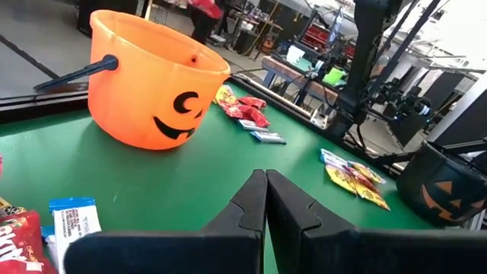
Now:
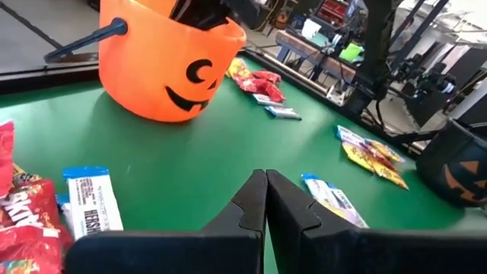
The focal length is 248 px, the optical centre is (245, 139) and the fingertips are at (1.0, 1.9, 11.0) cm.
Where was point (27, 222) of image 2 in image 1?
[10, 256]
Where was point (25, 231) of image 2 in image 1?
[8, 266]
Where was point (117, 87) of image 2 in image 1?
[106, 117]
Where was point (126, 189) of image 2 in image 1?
[112, 219]
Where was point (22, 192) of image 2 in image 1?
[7, 226]
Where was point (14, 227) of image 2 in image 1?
out of view
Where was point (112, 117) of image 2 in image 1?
[100, 146]
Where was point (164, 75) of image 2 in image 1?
[152, 107]
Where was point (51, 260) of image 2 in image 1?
out of view
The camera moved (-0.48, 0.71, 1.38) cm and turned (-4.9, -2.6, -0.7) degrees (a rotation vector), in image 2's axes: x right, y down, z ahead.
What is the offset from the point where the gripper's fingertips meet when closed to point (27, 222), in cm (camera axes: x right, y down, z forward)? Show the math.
In image 1: (10, 256)
Lens distortion: small
Without the rotation = (10, 256) rotated by (4.9, 2.6, 0.7) degrees = (37, 224)
Parallax in x = 37 - 27 = 10 px
Pixels from centre = 37 - 245 = -208 px
Depth = (focal length * move right - pixels from centre * move ahead) / parallax = (248 * (-0.48) - (-208) * 1.38) / 10 = (-119.04 - (-287.04)) / 10 = 168 / 10 = 16.8 cm
Right of the camera ~ -15.0 cm
Down from the camera ~ 5.7 cm
Offset = (right, down, depth) - fingertips = (-15.0, 5.7, 16.8) - (1.0, 1.9, 11.0) = (-16.0, 3.8, 5.8) cm
Would closing now pinch that exact spot? no
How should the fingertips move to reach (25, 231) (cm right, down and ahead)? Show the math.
In image 1: (8, 266)
Lens distortion: small, but the parallax is too slight for a reliable depth
Depth ~ 15.5 cm
Right of the camera ~ -13.9 cm
Down from the camera ~ 5.9 cm
Offset = (right, down, depth) - fingertips = (-13.9, 5.9, 15.5) - (1.0, 1.9, 11.0) = (-14.9, 4.0, 4.5) cm
Would closing now pinch that exact spot? no
